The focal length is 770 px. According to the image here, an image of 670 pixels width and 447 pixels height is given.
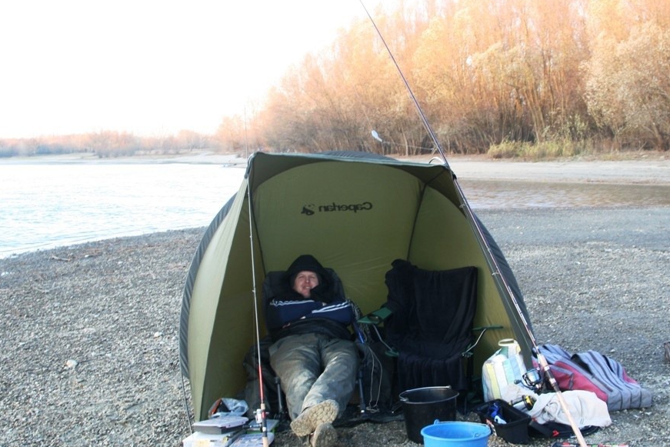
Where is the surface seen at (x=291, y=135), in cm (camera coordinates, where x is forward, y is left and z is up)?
(3251, 180, 367)

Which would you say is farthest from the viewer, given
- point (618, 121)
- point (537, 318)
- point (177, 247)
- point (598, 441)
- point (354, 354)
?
point (618, 121)

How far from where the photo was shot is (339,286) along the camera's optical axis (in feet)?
17.7

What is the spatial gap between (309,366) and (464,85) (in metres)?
31.1

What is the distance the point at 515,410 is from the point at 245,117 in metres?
3.10

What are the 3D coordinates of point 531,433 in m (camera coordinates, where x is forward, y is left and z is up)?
(3.91, -1.00, -1.07)

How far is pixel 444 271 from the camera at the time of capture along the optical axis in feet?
17.3

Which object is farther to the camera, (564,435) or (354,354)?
(354,354)

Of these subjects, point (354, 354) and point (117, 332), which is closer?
point (354, 354)

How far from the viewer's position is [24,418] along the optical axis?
460 cm

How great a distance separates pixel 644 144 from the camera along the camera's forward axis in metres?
26.8

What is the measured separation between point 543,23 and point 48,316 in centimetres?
2747

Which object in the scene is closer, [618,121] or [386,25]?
[618,121]

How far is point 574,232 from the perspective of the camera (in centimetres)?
1183

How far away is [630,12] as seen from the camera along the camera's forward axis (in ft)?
85.2

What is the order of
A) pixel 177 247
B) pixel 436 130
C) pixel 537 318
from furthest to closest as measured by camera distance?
pixel 436 130, pixel 177 247, pixel 537 318

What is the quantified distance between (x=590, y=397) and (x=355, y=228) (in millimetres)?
2331

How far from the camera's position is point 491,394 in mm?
4409

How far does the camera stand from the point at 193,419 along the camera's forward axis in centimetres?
446

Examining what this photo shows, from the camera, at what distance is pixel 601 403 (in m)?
4.03

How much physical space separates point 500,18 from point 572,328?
94.7ft

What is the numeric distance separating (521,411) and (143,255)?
8.87 metres

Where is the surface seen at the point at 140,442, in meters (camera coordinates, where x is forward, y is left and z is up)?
(4.14, 1.04, -1.17)
